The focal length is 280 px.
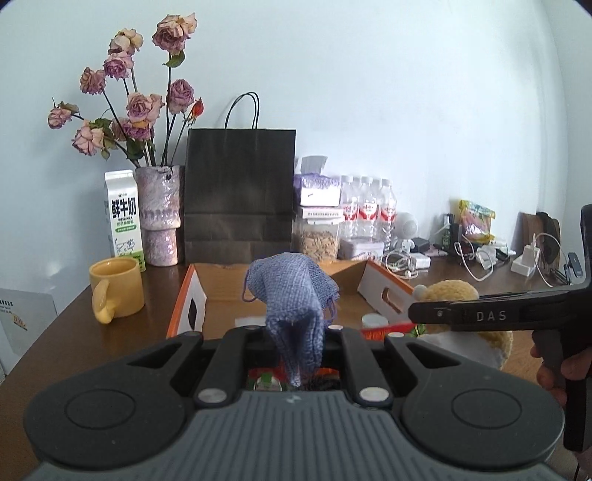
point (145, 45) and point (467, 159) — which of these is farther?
point (467, 159)

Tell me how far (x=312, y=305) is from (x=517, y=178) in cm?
128.9

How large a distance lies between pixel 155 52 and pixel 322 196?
2.032 ft

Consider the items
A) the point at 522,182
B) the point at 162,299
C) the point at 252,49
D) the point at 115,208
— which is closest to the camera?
the point at 162,299

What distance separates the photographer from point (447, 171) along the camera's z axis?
0.812 meters

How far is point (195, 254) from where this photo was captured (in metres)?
0.625

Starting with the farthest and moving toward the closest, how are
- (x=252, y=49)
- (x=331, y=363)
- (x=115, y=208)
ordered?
(x=252, y=49) > (x=115, y=208) > (x=331, y=363)

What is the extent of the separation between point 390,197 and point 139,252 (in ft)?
2.240

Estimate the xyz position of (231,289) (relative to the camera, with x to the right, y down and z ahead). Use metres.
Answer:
(-0.110, 0.073, 0.473)

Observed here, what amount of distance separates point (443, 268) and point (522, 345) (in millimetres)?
395

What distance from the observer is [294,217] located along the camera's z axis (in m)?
0.657

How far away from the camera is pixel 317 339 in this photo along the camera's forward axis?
0.096 meters

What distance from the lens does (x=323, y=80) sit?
2.184 feet

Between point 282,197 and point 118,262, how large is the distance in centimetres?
38.0

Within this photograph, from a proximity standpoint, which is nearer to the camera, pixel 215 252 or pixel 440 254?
pixel 215 252

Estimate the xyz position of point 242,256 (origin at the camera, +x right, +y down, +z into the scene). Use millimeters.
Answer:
(-122, 22, 647)

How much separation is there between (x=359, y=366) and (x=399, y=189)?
2.670 feet

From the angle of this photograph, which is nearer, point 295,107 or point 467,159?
point 295,107

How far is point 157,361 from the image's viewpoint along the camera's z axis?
0.077 metres

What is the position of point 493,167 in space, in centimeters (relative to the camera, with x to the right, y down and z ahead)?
(78.6, -31.5, 84.6)

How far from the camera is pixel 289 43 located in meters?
0.617

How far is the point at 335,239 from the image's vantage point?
2.211 feet

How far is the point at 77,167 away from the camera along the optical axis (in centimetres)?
60.0
